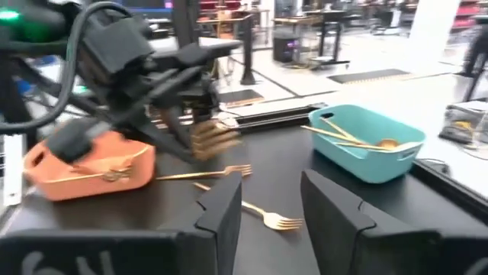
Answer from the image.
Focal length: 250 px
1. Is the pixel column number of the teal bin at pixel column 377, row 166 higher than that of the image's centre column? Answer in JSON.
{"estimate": "yes"}
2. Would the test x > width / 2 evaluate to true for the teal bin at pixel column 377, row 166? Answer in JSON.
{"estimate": "yes"}
